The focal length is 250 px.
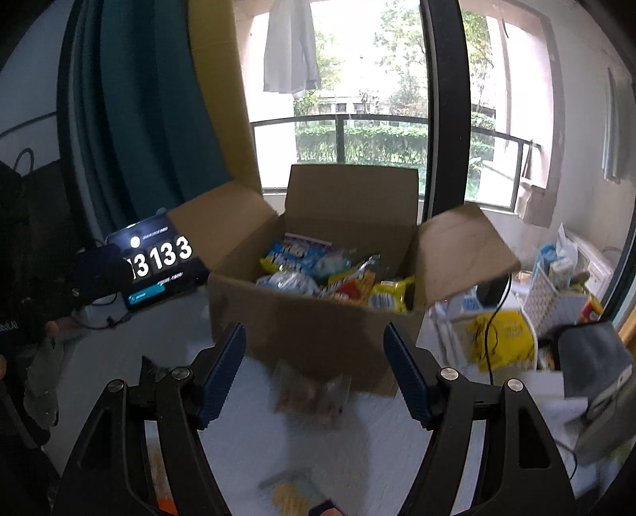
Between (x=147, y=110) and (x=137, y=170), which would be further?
(x=137, y=170)

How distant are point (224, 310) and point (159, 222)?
288mm

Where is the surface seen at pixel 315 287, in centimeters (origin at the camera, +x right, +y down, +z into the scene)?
(0.1, 4.0, 34.5)

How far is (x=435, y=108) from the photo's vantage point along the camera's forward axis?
34.7 cm

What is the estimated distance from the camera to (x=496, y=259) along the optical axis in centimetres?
21.0

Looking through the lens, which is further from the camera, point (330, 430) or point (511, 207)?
point (511, 207)

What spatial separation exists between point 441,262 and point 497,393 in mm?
231

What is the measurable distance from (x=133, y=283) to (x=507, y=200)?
235.1 cm

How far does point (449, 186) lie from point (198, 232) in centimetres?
42.5

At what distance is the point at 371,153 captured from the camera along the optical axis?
169.7 cm

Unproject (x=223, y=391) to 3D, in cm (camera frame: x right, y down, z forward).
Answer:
(-3.5, 5.2, 8.0)

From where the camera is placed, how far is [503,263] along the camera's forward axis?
0.197m

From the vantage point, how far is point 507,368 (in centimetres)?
25.3

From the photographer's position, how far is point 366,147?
1684 mm

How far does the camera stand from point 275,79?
3.337ft

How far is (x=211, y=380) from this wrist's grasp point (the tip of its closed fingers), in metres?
0.068

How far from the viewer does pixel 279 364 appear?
272 mm

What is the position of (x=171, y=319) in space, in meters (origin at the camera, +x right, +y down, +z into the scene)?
(-0.267, 0.113, 0.392)

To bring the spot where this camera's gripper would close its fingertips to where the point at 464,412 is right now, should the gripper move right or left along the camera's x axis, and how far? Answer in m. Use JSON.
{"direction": "right", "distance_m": 0.044}

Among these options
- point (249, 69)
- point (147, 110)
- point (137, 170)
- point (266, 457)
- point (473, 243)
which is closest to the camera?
point (266, 457)

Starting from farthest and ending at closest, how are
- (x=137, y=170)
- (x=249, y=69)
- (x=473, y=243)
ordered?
(x=249, y=69) > (x=137, y=170) > (x=473, y=243)

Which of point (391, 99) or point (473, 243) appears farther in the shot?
point (391, 99)

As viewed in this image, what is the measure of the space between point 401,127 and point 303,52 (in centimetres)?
98.7

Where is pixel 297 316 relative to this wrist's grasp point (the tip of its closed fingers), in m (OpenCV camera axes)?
(-0.020, 0.026, 0.130)

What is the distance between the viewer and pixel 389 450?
20.1 centimetres

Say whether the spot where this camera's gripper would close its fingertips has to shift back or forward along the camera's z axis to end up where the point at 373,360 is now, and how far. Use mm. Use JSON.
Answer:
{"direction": "forward", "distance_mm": 114}

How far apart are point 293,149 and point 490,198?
5.507 feet
